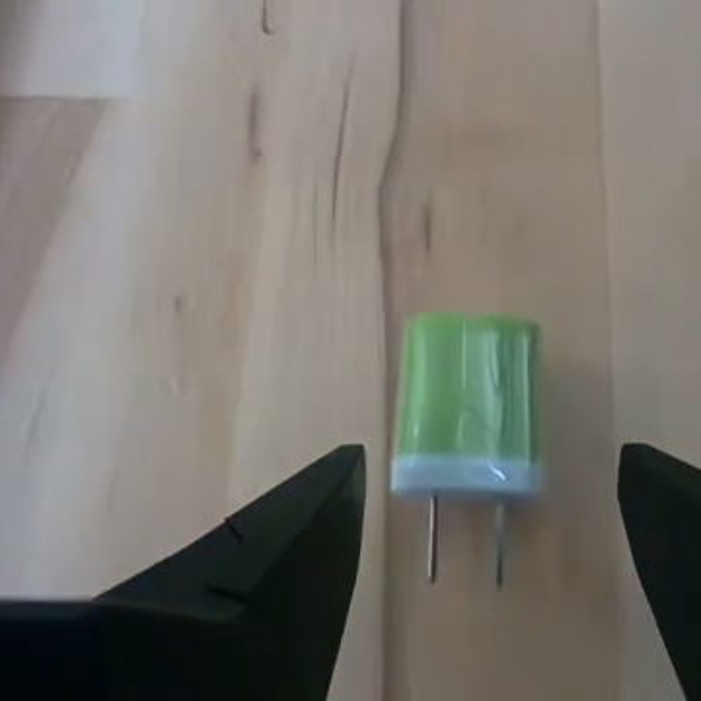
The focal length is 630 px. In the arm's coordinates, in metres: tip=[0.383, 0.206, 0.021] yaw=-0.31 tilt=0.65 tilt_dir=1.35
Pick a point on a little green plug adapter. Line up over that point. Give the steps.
Little green plug adapter: pixel (474, 407)
Spot straight below the gripper: (498, 467)
Error right in the image: about -0.005 m
Error up in the image: about 0.011 m
Image right, in the arm's axes = (cos(yaw), sin(yaw)) = (cos(-0.31), sin(-0.31)) = (0.952, -0.305)
Image up, in the arm's axes = (-sin(yaw), cos(yaw)) = (0.305, 0.952)
Move = error right * image right + error up * image up = -0.005 * (0.952, -0.305) + 0.011 * (0.305, 0.952) = (-0.001, 0.012) m
Target = tip + move = (0.383, 0.206) + (-0.001, 0.012) = (0.382, 0.218) m
Distance to move = sqrt((-0.001)^2 + 0.012^2) = 0.012 m
Lined up before the move (within 0.02 m)? 0.012 < 0.02, so yes
